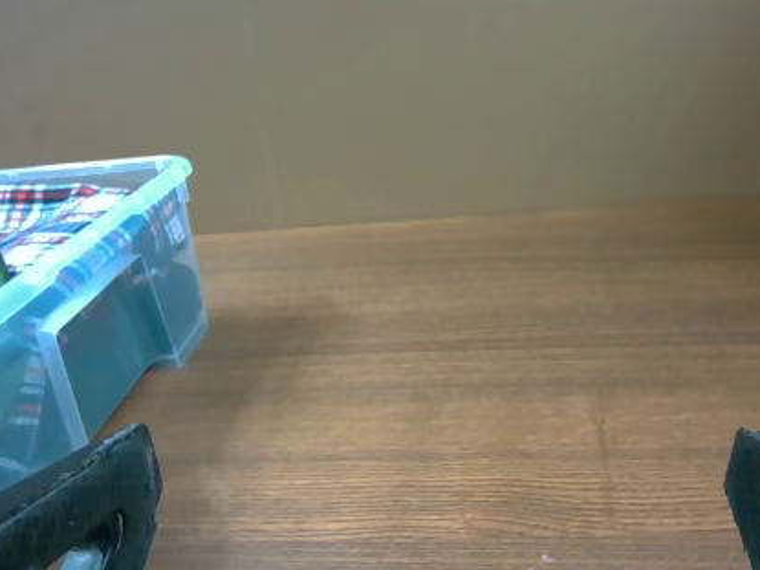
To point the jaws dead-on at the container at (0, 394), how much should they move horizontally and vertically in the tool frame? 21.5 cm left, 11.0 cm down.
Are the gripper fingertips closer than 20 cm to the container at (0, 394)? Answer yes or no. No.
